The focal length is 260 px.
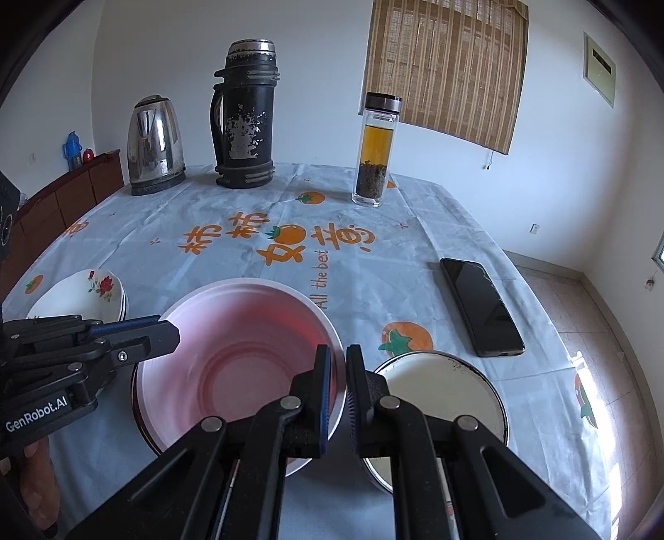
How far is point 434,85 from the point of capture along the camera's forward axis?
1230 mm

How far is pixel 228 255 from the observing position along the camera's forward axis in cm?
30.4

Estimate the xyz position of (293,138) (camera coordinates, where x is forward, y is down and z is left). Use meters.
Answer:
(1.525, -1.010, 0.281)

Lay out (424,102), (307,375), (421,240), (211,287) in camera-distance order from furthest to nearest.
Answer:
(424,102) > (421,240) > (211,287) > (307,375)

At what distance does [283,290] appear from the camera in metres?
0.15

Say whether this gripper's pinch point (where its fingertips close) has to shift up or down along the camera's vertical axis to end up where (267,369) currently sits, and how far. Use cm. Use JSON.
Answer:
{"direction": "down", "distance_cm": 2.0}

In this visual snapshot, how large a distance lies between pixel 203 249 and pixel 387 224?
289 millimetres

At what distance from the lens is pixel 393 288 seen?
28.8cm

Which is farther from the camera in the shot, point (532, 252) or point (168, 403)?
point (532, 252)

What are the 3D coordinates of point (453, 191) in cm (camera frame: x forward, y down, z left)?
(170.1, -72.2, -90.9)

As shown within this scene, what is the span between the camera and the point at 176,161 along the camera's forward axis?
1.608ft

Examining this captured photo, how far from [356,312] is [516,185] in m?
2.15

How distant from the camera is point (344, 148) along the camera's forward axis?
156.3cm

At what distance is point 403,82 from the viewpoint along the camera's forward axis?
1.25 meters

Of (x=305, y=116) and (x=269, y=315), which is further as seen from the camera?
(x=305, y=116)

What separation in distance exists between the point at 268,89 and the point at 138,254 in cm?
38.5

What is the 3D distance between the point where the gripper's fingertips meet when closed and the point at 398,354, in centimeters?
10.9

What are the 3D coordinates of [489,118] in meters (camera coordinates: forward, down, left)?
(1.289, -1.213, -1.120)

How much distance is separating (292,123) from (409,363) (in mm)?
1760

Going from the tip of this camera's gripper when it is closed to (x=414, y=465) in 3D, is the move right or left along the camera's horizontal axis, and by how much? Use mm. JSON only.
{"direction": "right", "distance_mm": 19}

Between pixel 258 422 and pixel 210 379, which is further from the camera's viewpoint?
pixel 210 379

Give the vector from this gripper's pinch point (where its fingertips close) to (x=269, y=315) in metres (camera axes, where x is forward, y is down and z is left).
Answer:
(0.030, -0.017, 0.043)

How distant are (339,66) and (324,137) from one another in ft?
1.75

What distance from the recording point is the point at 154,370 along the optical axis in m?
0.11

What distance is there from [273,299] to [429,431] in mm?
116

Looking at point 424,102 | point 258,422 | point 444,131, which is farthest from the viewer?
point 444,131

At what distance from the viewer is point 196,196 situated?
0.45 m
